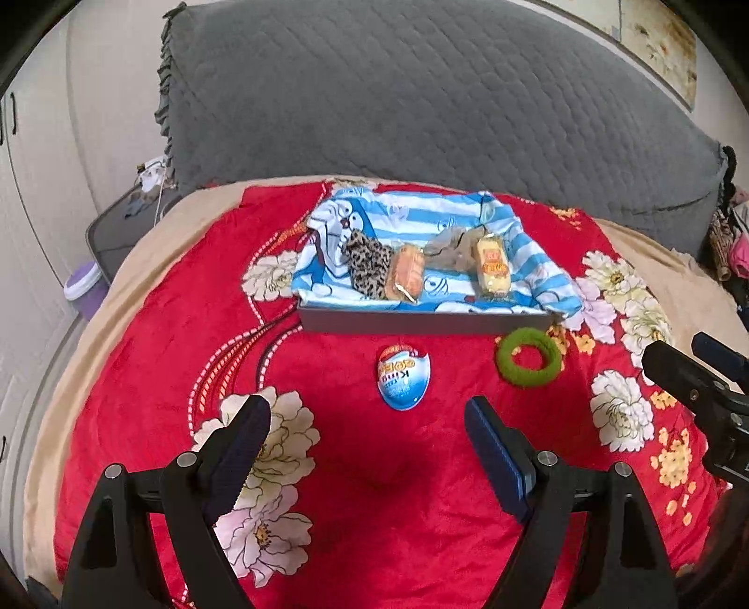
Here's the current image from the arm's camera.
1. Across the image, toward the yellow snack pack at (490, 267), which way does the leopard-print scrunchie need to go? Left or right?
Right.
2. To get to the orange snack pack at (406, 273), does the blue-and-white egg-shaped candy need to travel up or down in the frame?
Up.
3. Moving the blue-and-white egg-shaped candy toward the grey pouch: up or down, as seen in the picture?
Up.
4. Destination is the blue-and-white egg-shaped candy. Moving the leopard-print scrunchie there: closer to the camera or farther from the camera?
Closer.
5. To reach the grey quilted headboard at (422, 103) in this image, which way should the yellow snack pack at (490, 267) go vertically?
Up.
6. To get the grey quilted headboard at (422, 103) onto the leopard-print scrunchie, is the required image direction down or up?
Down.
7. Which way in the image, up or down, should the robot move the grey tray at (422, 322) to put it at the grey quilted headboard at (422, 103)?
Up.
